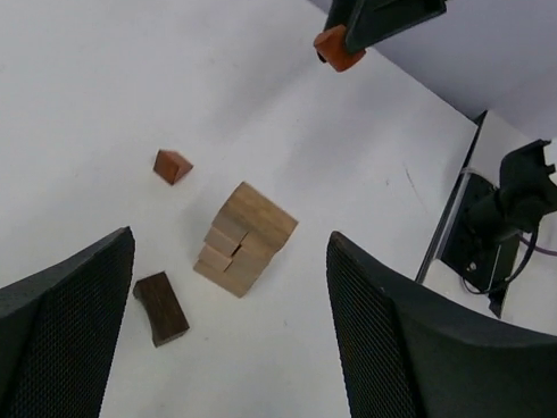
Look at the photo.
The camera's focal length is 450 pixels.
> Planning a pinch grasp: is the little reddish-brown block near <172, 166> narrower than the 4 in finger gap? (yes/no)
Yes
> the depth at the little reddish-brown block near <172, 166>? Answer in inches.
19.4 in
